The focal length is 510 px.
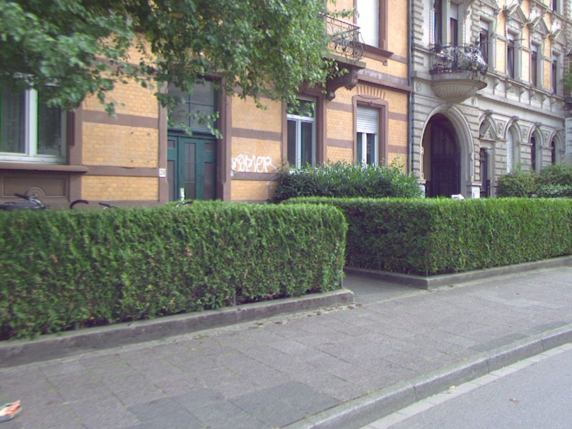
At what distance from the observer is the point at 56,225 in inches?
179

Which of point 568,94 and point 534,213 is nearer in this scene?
point 534,213

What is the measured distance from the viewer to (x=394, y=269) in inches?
337

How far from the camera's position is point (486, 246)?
832cm

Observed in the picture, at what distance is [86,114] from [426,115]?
10.4m

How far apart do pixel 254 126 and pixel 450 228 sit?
580 centimetres

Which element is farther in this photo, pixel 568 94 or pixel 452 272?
pixel 568 94

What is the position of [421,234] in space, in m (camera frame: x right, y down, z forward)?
(2.03, 0.29, 7.61)

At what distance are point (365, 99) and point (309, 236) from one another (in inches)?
359

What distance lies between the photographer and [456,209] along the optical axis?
7.68 metres

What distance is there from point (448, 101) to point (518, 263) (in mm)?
9124

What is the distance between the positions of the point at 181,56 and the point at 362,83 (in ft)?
34.3

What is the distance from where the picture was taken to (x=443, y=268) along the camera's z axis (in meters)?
7.83

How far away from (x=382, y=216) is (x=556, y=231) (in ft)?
13.1

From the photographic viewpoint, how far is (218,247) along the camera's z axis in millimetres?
5416

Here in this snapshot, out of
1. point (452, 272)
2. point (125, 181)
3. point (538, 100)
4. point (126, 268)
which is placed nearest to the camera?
point (126, 268)

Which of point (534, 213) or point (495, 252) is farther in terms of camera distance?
point (534, 213)

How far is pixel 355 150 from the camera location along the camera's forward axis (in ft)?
46.4

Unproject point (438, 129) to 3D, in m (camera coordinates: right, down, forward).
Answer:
(5.81, -3.13, 19.13)

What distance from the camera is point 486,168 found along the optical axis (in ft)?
63.4

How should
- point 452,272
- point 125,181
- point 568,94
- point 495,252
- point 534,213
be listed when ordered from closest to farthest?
point 452,272, point 495,252, point 534,213, point 125,181, point 568,94

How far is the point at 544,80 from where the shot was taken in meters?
21.9

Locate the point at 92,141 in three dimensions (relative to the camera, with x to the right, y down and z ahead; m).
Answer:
(-3.53, -1.30, 9.67)
